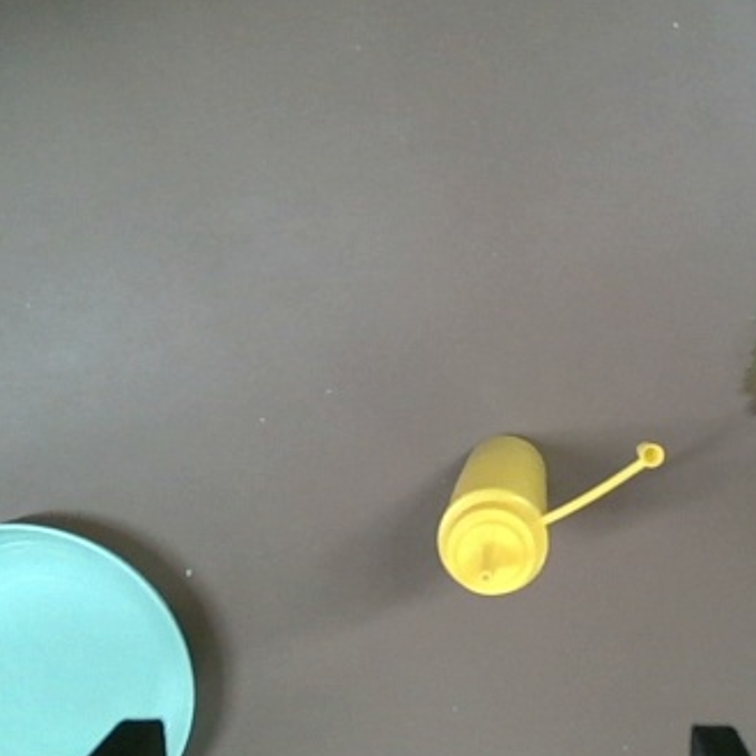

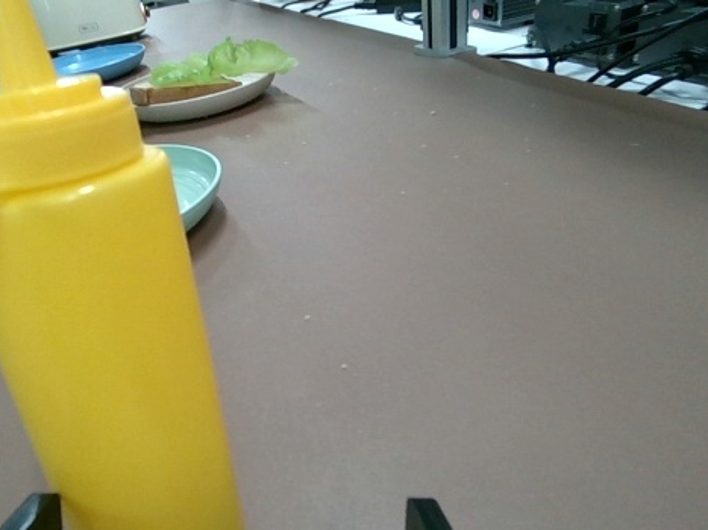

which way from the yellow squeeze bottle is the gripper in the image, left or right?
right
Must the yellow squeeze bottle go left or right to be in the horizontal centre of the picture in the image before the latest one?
left
